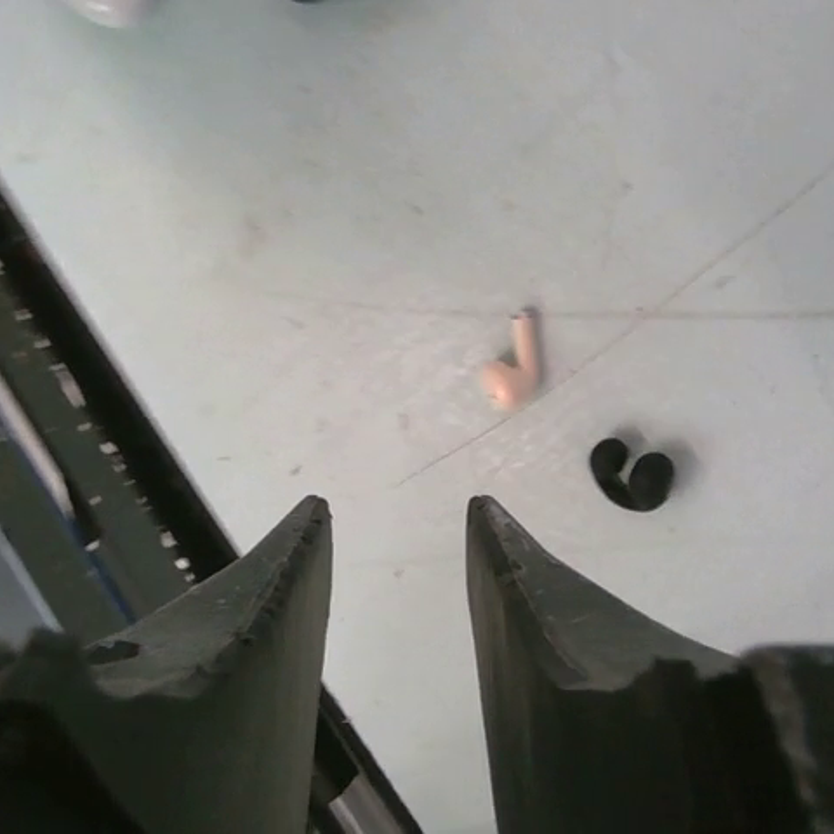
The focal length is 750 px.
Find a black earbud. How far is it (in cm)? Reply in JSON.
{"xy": [640, 494], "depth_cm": 22.9}
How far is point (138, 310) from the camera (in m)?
0.33
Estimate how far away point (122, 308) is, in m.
0.34
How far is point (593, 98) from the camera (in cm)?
21.8
